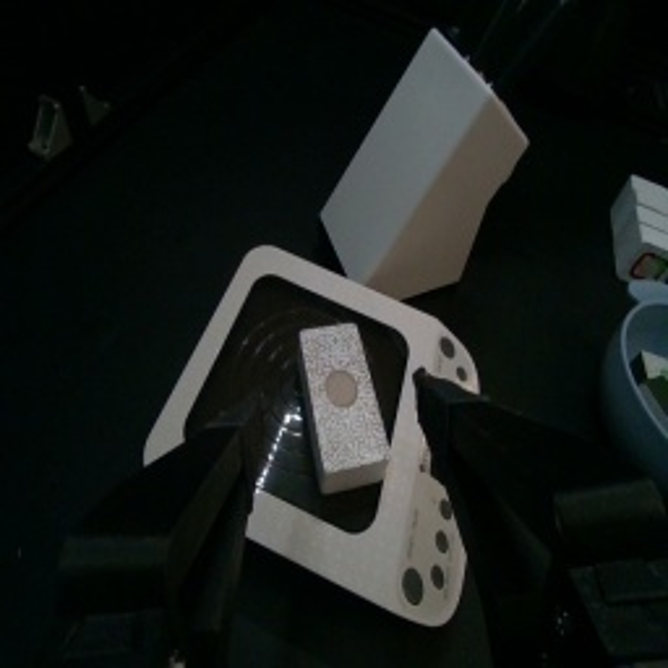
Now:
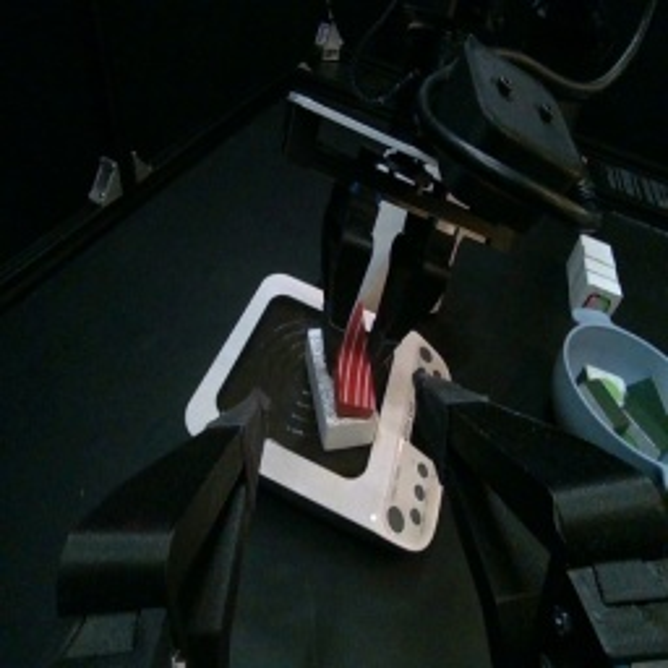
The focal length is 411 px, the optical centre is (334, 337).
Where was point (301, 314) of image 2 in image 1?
[292, 301]
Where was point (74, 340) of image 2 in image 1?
[13, 341]
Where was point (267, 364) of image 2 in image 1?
[249, 372]
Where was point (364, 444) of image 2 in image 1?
[371, 484]
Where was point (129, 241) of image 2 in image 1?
[82, 203]
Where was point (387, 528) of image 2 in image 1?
[402, 599]
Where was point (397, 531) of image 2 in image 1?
[415, 601]
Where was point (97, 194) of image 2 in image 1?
[40, 144]
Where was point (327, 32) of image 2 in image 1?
out of view
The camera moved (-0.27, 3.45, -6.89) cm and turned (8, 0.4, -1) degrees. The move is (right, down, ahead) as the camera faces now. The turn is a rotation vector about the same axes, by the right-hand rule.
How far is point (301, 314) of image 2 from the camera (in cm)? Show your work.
Match in image 1: (292, 301)
Lens distortion: small, but non-square pixels can throw off triangulation
Depth by eye ~ 34.9 cm
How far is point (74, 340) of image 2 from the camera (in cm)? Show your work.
Match in image 1: (13, 341)
Lens distortion: small
Without the rotation = (13, 341) rotated by (-8, -0.4, 1) degrees = (4, 393)
Disparity in x = 4 - 74 = -70 px
Pixels from centre = 4 - 334 = -330 px
Depth = (focal length * move right - pixels from centre * move ahead) / disparity = (411 * (-0.27) - (-330) * (-6.89)) / (-70) = (-110.97 - 2273.7) / (-70) = -2384.67 / (-70) = 34.1 cm
